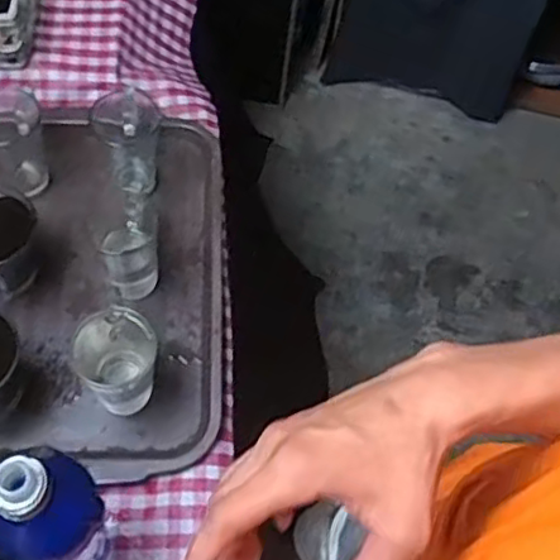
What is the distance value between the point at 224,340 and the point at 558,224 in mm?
1127

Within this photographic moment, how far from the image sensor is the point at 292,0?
1.57 meters

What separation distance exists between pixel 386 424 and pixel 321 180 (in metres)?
1.34

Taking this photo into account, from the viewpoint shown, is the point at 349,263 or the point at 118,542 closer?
the point at 118,542

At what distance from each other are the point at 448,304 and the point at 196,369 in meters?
0.93

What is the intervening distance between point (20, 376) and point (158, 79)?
405 mm

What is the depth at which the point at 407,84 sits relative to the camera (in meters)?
1.77

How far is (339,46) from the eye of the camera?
169.7 centimetres

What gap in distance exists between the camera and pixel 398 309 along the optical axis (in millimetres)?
1560

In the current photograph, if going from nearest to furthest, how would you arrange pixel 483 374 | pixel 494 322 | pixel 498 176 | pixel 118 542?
pixel 483 374 → pixel 118 542 → pixel 494 322 → pixel 498 176

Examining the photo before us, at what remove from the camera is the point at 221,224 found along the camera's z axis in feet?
2.72

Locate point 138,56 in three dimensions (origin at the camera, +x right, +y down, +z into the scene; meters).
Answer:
(-0.179, -0.282, 0.928)

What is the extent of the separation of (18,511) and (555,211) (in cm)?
146.9

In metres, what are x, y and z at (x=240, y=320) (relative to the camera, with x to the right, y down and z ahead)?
(-0.075, 0.076, 1.441)

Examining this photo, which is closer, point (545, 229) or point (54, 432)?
point (54, 432)

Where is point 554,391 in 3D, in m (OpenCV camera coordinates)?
(0.130, 0.052, 0.369)

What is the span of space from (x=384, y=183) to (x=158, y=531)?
1.16m

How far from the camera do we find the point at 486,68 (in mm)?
1713

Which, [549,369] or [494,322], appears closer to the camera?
[549,369]

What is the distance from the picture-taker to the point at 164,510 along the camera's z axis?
2.278 feet

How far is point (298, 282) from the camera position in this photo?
1528 mm

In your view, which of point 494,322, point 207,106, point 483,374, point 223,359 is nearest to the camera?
point 483,374

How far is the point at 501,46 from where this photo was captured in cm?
165.2
